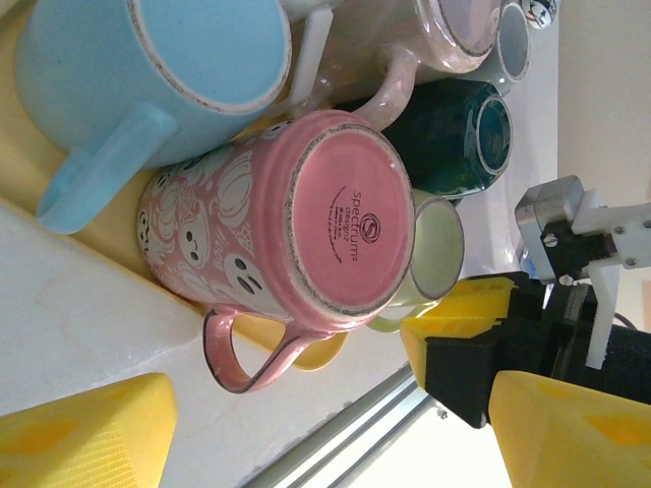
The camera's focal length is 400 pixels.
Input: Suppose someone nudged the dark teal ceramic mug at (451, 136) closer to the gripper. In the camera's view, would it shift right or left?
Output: left
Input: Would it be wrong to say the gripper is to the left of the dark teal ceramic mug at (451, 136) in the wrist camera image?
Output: no
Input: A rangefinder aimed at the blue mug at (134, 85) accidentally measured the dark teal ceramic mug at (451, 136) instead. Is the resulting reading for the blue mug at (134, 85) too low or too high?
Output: too high
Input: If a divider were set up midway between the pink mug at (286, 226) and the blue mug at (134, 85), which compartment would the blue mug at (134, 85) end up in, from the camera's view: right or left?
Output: left
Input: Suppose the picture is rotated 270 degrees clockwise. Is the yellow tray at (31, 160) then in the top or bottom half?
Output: bottom
